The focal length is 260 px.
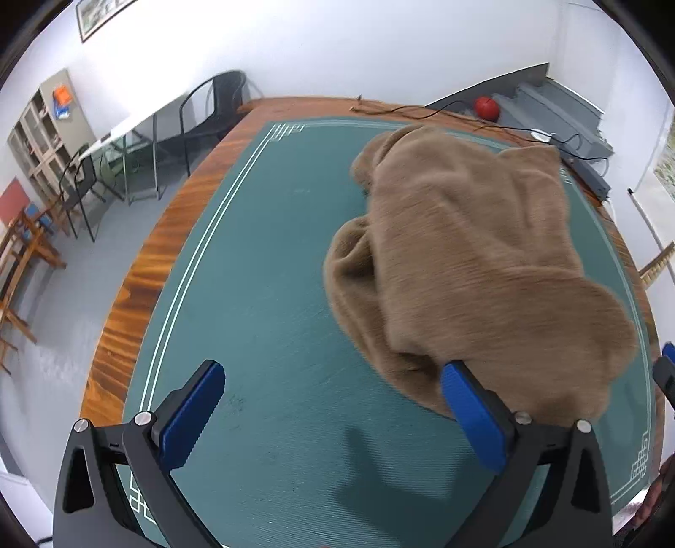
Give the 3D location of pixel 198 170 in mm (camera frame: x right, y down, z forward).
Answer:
(-245, -215, 399)

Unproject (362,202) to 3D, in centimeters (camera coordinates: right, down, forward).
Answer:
(3.8, -10.6, 31.4)

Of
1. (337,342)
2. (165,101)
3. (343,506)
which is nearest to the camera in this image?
(343,506)

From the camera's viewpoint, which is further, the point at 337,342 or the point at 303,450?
the point at 337,342

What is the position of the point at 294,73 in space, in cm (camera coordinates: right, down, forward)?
(-26.9, -152.0, 137.1)

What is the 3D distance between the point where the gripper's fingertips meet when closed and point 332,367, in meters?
0.082

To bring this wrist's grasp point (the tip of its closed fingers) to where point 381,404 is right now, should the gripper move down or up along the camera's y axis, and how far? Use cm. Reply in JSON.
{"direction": "down", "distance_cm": 5.8}

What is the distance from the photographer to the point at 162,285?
26.6 cm

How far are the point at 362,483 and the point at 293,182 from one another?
1.176 ft

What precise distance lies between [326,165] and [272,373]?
0.303m

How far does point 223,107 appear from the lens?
1.453 m

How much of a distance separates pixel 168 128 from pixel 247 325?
2150 millimetres

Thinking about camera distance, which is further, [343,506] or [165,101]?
[165,101]

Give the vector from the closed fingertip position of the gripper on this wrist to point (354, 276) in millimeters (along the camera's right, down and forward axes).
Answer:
(17, -43, 69)

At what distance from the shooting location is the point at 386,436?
17.4cm

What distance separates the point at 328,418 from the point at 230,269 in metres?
0.182

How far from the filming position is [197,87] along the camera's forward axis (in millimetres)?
1333

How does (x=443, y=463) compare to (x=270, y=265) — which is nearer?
(x=443, y=463)

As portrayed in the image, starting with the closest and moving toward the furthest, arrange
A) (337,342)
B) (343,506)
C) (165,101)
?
(343,506) → (337,342) → (165,101)

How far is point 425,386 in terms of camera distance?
0.566ft

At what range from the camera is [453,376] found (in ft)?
0.336

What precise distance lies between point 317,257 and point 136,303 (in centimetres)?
23.3

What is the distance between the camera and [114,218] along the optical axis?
62.20 inches

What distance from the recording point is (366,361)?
208 mm

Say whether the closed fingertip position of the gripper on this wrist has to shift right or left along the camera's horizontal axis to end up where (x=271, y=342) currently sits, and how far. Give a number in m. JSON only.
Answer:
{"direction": "left", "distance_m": 0.053}

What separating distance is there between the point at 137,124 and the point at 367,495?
2.085 m

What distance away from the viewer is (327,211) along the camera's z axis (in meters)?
0.306
